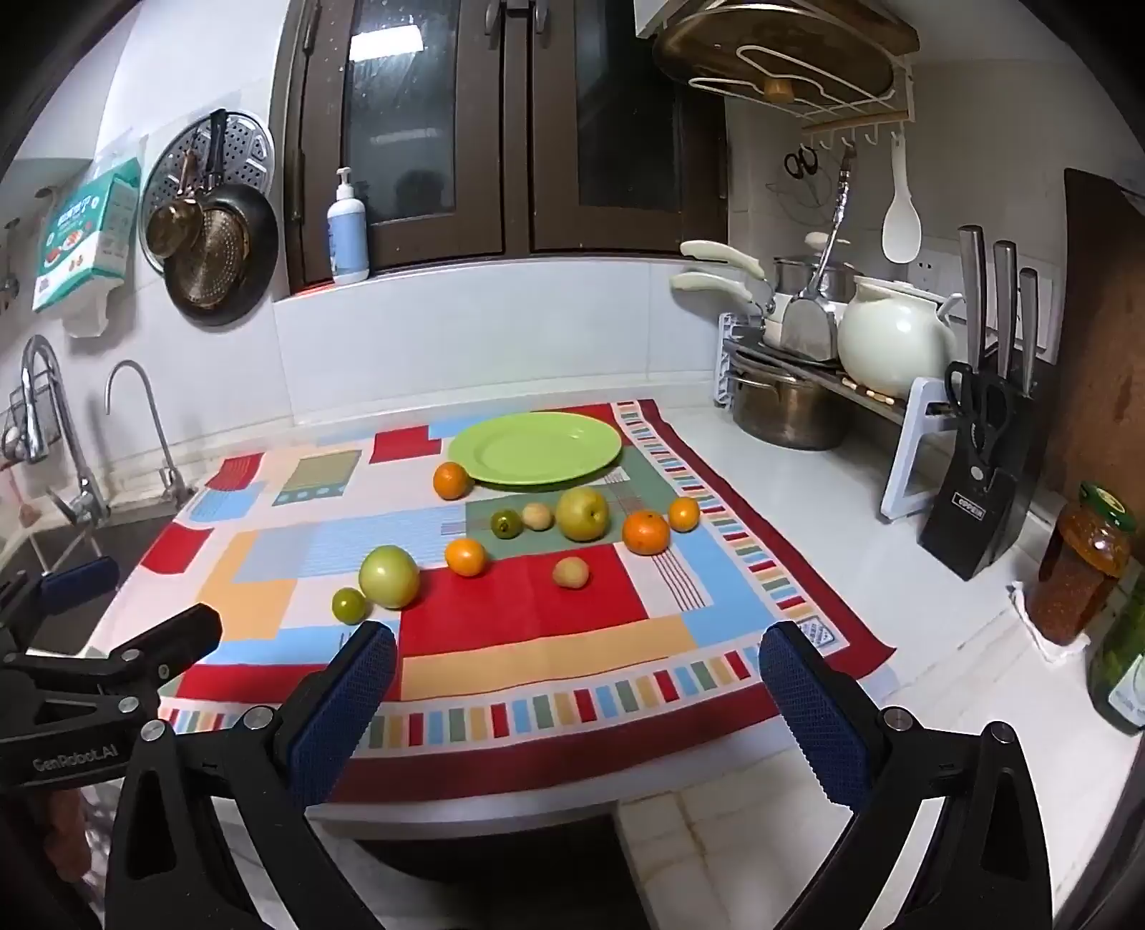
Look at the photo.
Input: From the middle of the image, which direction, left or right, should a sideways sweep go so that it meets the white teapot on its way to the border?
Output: right
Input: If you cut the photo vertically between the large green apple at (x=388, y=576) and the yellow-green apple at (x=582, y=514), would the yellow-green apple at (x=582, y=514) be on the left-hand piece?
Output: no
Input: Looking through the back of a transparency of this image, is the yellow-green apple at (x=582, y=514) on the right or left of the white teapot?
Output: right
